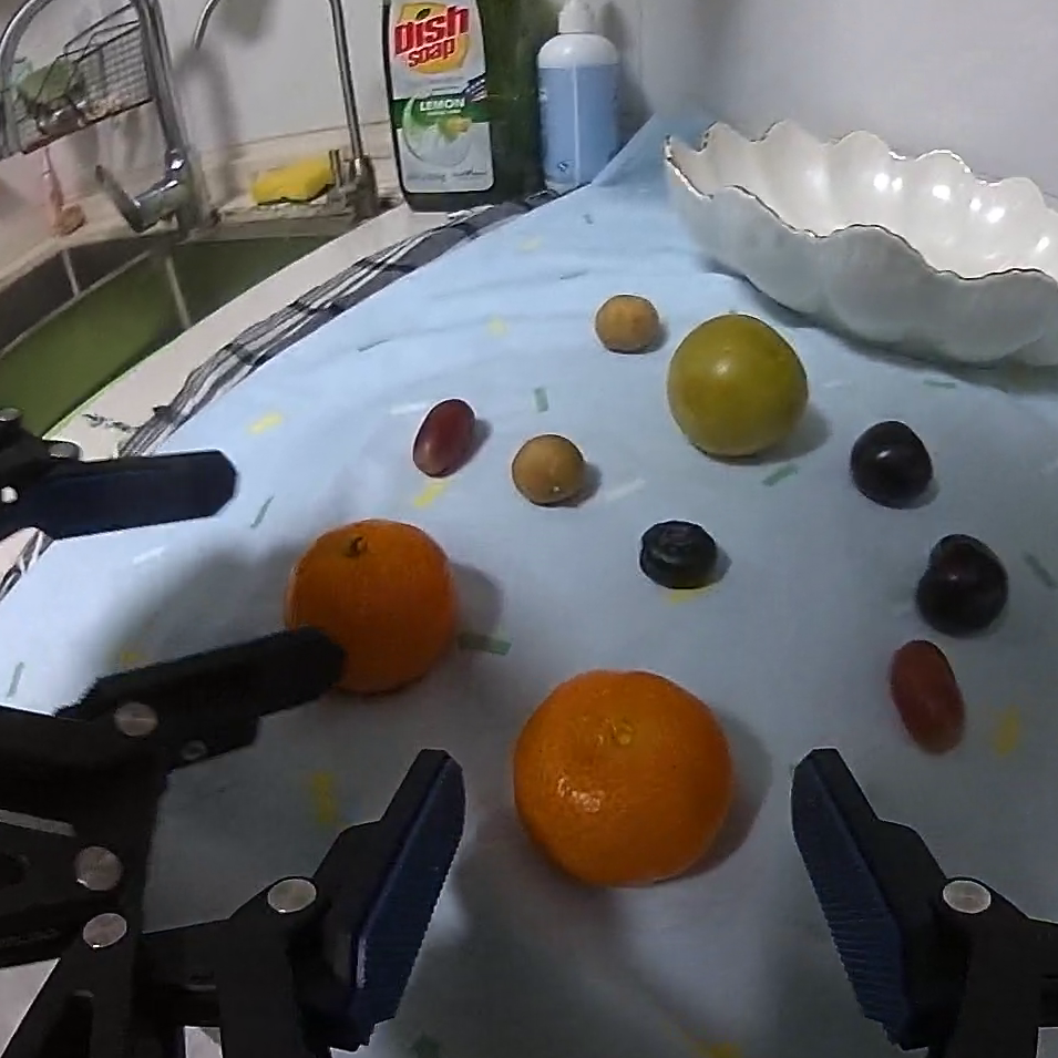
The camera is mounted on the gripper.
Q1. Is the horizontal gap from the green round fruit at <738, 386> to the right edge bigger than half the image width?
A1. no

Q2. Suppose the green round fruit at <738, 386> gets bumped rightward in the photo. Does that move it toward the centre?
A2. no

